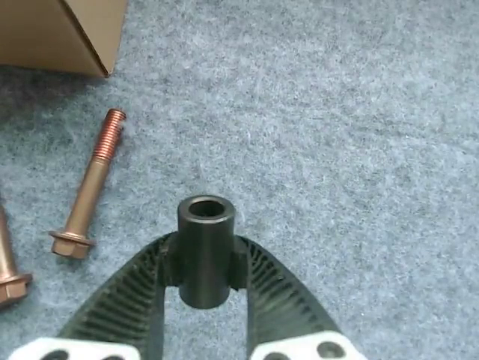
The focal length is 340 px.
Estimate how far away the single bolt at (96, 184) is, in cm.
16.1
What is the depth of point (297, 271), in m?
0.17
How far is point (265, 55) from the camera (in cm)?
19.1
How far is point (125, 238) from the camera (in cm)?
16.6
